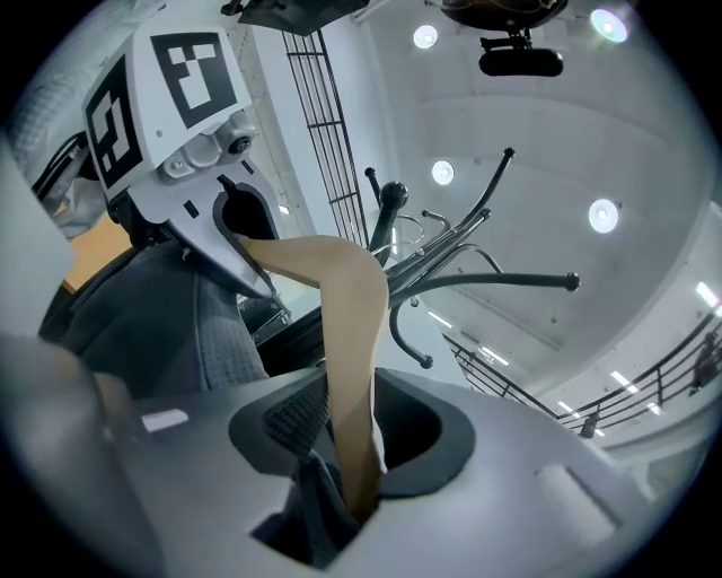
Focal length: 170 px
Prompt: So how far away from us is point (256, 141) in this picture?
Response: ~264.8 cm

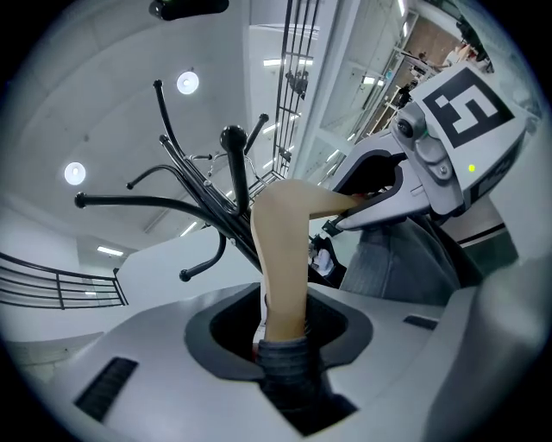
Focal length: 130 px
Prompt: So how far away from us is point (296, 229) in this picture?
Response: ~9.9 cm

